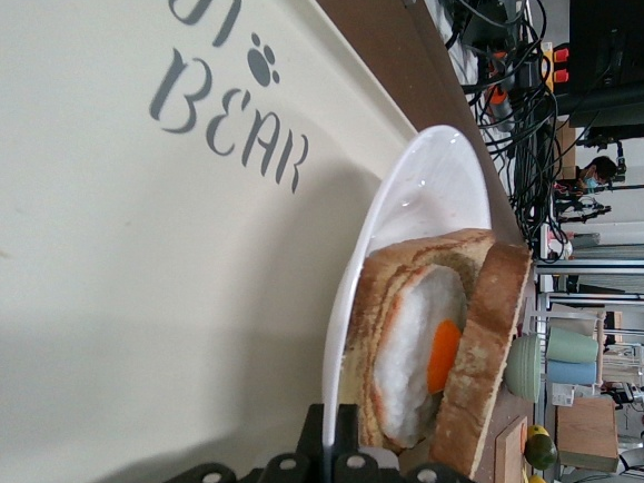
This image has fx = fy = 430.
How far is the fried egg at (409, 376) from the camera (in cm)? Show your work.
Physical size ≈ 7.8 cm
Endpoints: (391, 438), (442, 266)
Size in the image = √((442 - 391)² + (438 - 266)²) = 179 px
Distance from the camera = focal length × physical size / size in the image = 430 × 7.8 / 179 = 18.7 cm
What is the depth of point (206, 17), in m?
0.149
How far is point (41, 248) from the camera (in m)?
0.103
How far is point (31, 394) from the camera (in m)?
0.101
